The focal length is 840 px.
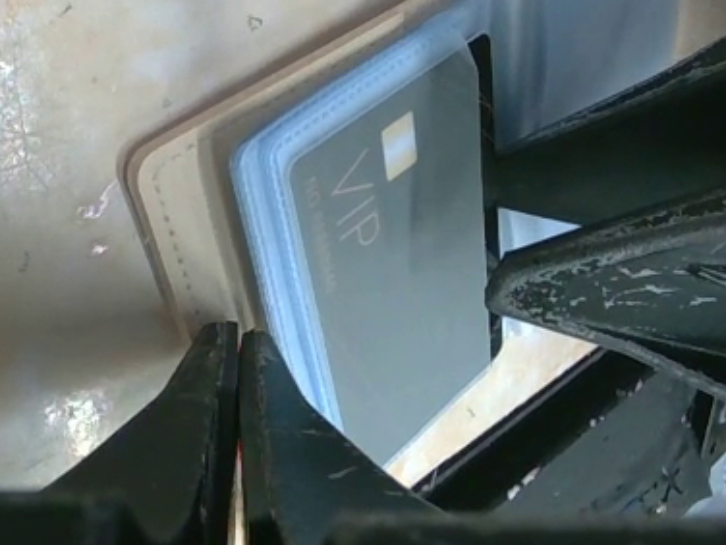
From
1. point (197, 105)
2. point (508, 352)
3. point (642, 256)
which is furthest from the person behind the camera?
point (508, 352)

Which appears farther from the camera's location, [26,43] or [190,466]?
[26,43]

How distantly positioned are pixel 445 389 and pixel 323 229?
0.070 m

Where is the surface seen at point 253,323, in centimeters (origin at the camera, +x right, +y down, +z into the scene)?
(-2.1, 0.9, 15.4)

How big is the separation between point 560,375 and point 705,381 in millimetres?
129

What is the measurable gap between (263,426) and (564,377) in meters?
0.215

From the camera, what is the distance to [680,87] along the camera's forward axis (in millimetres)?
170

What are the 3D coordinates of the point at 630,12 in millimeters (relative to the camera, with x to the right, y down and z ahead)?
(62, -61, 205)

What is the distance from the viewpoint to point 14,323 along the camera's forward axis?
0.390ft

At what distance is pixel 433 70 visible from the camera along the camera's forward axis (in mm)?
157

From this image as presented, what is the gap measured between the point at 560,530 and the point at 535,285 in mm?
129

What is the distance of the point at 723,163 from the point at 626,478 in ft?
0.641

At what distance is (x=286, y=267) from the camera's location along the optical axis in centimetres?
14.6

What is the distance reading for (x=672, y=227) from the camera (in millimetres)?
149

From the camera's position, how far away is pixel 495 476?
0.898 feet

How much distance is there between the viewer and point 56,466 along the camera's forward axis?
13.6 centimetres

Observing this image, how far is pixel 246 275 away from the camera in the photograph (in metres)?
0.149

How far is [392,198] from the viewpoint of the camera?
0.159m

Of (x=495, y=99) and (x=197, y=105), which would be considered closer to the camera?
(x=197, y=105)

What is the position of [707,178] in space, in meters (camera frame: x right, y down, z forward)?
(0.070, -0.020, 0.184)

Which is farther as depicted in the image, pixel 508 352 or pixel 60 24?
pixel 508 352

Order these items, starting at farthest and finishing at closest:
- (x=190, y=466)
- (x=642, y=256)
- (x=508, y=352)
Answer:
1. (x=508, y=352)
2. (x=642, y=256)
3. (x=190, y=466)
